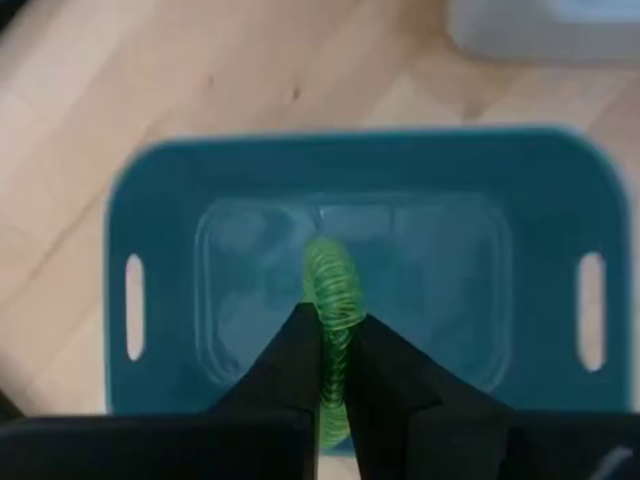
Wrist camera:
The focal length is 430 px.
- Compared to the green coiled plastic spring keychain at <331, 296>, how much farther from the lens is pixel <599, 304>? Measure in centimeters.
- approx. 14.6 centimetres
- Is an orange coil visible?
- no
